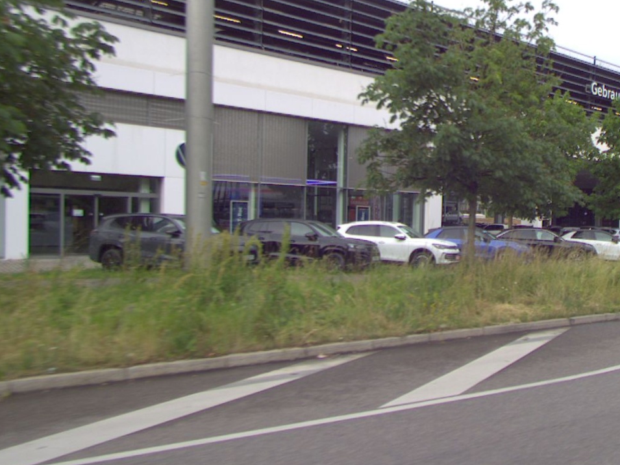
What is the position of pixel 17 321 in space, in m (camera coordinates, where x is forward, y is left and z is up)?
(8.02, 3.25, -0.97)

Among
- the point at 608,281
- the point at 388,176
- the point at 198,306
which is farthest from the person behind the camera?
the point at 388,176

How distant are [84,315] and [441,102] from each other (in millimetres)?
7169

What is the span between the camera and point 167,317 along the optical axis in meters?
8.36

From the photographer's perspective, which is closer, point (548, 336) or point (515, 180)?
point (548, 336)

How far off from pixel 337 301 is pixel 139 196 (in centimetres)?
1774

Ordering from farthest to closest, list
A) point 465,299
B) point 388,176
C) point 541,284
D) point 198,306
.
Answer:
point 388,176
point 541,284
point 465,299
point 198,306

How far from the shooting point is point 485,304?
37.8 ft

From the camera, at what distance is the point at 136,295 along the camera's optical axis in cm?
1053

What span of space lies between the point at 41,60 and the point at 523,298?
9137mm

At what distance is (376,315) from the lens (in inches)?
389

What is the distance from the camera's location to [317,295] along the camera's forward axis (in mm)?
10853

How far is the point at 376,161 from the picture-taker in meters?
14.2

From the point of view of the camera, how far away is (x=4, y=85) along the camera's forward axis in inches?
427

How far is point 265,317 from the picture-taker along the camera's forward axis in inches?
345

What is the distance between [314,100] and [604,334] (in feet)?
71.3

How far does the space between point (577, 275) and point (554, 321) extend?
4.65 meters

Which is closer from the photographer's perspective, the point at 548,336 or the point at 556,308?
the point at 548,336

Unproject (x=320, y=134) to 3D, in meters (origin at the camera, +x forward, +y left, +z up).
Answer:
(39.38, -0.72, 5.70)

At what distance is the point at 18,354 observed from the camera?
7.31 meters

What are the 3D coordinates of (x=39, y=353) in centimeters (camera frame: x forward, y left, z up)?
(743, 280, -123)

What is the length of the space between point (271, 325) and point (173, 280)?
1720 millimetres

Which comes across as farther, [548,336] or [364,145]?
[364,145]
